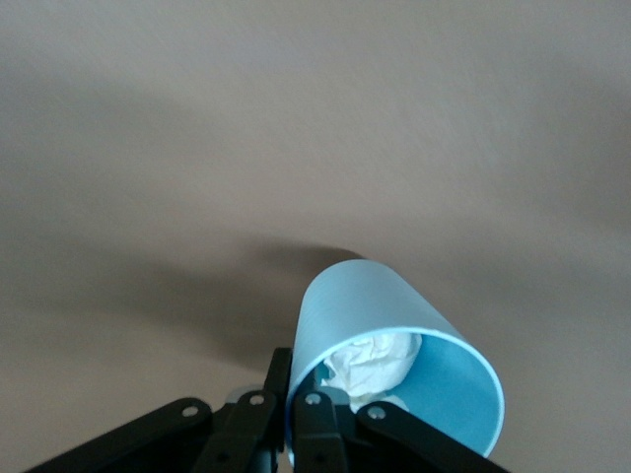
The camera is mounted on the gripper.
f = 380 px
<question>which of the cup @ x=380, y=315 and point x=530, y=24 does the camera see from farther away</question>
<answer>point x=530, y=24</answer>
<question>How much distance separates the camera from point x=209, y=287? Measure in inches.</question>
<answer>7.6 inches</answer>
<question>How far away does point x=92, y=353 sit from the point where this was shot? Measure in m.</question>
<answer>0.198 meters</answer>
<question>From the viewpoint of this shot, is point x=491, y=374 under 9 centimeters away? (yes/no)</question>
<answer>no</answer>
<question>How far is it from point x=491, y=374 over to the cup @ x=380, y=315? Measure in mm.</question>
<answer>44 millimeters</answer>
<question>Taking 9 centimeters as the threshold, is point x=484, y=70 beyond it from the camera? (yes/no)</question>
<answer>yes</answer>
